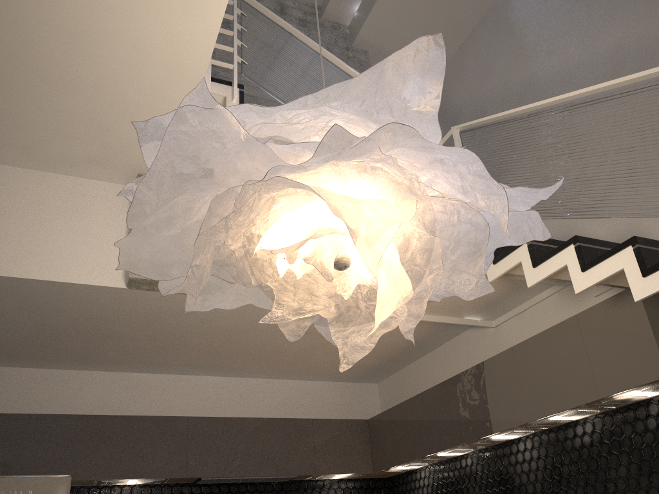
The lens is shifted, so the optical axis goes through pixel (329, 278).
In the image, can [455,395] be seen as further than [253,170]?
Yes

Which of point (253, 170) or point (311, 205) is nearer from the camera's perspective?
point (253, 170)

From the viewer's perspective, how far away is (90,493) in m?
4.85

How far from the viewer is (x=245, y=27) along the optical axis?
3.78 meters

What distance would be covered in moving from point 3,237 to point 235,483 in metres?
3.03

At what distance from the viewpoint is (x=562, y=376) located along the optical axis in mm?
3554

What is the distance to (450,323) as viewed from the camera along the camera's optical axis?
4888mm

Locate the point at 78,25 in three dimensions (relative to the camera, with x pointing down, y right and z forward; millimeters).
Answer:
(-1292, -1279, 2909)

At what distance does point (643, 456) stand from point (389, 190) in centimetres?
292

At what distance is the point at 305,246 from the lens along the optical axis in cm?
138

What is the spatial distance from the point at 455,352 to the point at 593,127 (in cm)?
277

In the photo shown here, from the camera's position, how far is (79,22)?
2.90 m

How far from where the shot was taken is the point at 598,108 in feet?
9.12

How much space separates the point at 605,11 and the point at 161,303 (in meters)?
3.77

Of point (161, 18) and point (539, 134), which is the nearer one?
point (161, 18)

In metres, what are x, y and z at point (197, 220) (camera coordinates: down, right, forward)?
(-0.15, -0.33, 1.44)

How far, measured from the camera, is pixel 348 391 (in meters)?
6.27

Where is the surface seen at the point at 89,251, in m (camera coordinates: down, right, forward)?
(-0.18, -1.61, 3.82)

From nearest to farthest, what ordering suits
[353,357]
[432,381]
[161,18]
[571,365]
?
1. [353,357]
2. [161,18]
3. [571,365]
4. [432,381]

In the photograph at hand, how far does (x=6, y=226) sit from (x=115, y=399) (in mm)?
2164

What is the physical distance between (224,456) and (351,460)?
125cm

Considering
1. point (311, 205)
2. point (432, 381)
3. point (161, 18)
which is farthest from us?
point (432, 381)

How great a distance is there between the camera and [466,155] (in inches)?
46.8
